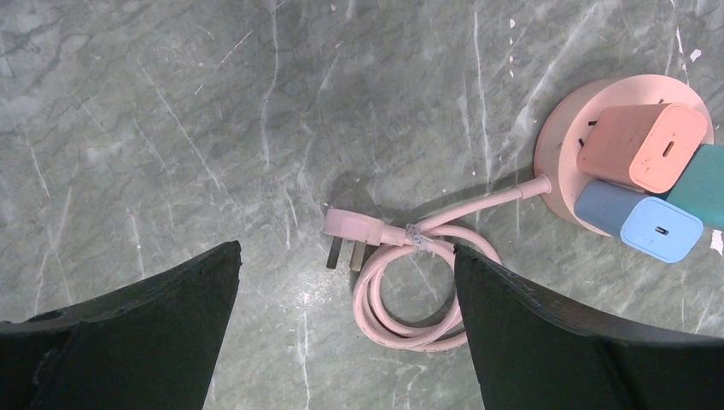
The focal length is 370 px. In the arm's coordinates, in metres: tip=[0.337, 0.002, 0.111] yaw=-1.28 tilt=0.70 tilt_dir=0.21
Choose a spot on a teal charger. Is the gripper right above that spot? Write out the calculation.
Teal charger: pixel (695, 196)
Where the gripper would land: (342, 214)
Offset right in the image ≈ 0.189 m
Offset up in the image ≈ 0.015 m
Image right, in the arm's axes = (cos(yaw), sin(yaw)) = (cos(-1.28), sin(-1.28)) = (0.287, -0.958)
Image up, in the arm's axes = (-sin(yaw), cos(yaw)) = (0.958, 0.287)
Move = offset right × image right + offset up × image up = 0.189 × (0.287, -0.958) + 0.015 × (0.958, 0.287) = (0.069, -0.177) m
New position = tip + move = (0.337, 0.002) + (0.069, -0.177) = (0.406, -0.175) m
Length of the move = √(0.069² + (-0.177)²) = 0.190 m
Lined up (within 0.02 m)? 0.190 ≥ 0.02, so no
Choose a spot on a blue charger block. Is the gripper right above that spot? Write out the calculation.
Blue charger block: pixel (656, 228)
Where the gripper would land: (342, 214)
Offset right in the image ≈ 0.163 m
Offset up in the image ≈ -0.001 m
Image right, in the arm's axes = (cos(yaw), sin(yaw)) = (cos(-1.28), sin(-1.28)) = (0.287, -0.958)
Image up, in the arm's axes = (-sin(yaw), cos(yaw)) = (0.958, 0.287)
Move = offset right × image right + offset up × image up = 0.163 × (0.287, -0.958) + (-0.001) × (0.958, 0.287) = (0.046, -0.156) m
New position = tip + move = (0.337, 0.002) + (0.046, -0.156) = (0.383, -0.154) m
Length of the move = √(0.046² + (-0.156)²) = 0.163 m
Lined up (within 0.02 m)? 0.163 ≥ 0.02, so no
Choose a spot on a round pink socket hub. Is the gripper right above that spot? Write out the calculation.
Round pink socket hub: pixel (650, 89)
Where the gripper would land: (342, 214)
Offset right in the image ≈ 0.181 m
Offset up in the image ≈ 0.074 m
Image right, in the arm's axes = (cos(yaw), sin(yaw)) = (cos(-1.28), sin(-1.28)) = (0.287, -0.958)
Image up, in the arm's axes = (-sin(yaw), cos(yaw)) = (0.958, 0.287)
Move = offset right × image right + offset up × image up = 0.181 × (0.287, -0.958) + 0.074 × (0.958, 0.287) = (0.123, -0.152) m
New position = tip + move = (0.337, 0.002) + (0.123, -0.152) = (0.460, -0.150) m
Length of the move = √(0.123² + (-0.152)²) = 0.196 m
Lined up (within 0.02 m)? 0.196 ≥ 0.02, so no
